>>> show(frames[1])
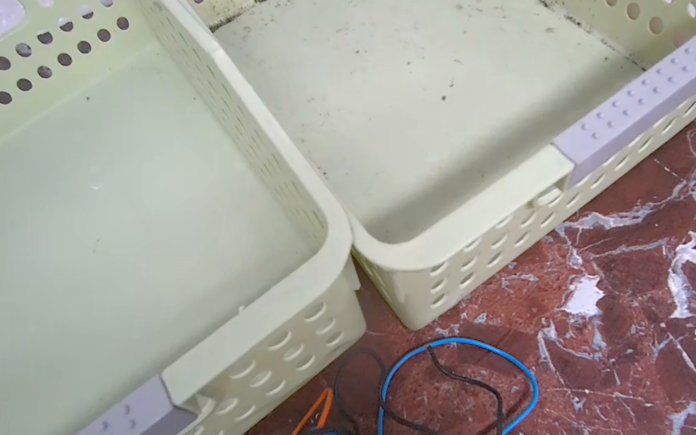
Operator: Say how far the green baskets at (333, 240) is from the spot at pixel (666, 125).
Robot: 0.171 m
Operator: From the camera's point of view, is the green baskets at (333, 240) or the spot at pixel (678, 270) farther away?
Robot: the spot at pixel (678, 270)
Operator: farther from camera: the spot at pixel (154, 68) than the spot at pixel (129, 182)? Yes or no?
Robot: yes
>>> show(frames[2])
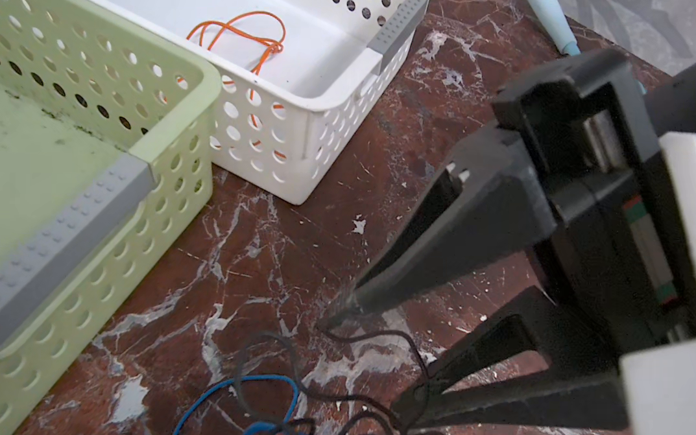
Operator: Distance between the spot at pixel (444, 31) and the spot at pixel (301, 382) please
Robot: 0.360 m
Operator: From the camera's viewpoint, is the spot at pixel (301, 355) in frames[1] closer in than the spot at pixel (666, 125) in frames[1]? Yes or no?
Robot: yes
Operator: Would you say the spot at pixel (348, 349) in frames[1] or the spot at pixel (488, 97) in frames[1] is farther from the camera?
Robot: the spot at pixel (488, 97) in frames[1]
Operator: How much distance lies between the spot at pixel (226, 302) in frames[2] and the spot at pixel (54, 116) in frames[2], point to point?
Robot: 0.167 m
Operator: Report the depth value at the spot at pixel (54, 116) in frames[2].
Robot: 0.301 m
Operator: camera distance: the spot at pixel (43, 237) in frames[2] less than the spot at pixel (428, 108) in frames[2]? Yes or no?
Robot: yes
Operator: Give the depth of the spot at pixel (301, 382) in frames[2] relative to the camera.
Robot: 0.221 m
